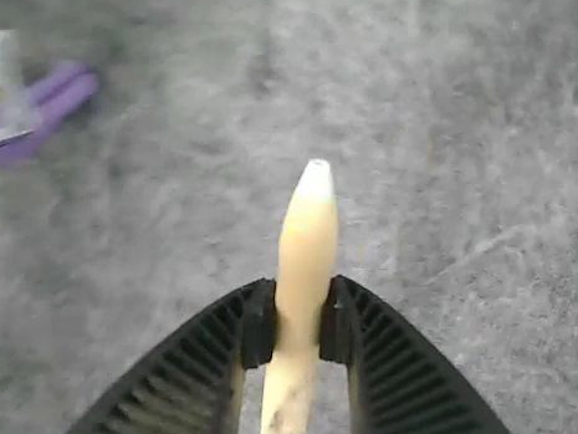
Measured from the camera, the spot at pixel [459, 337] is 23 cm away.
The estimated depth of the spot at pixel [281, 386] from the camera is 13 cm.
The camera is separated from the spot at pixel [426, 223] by 22 cm.
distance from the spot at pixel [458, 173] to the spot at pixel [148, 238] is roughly 13 cm
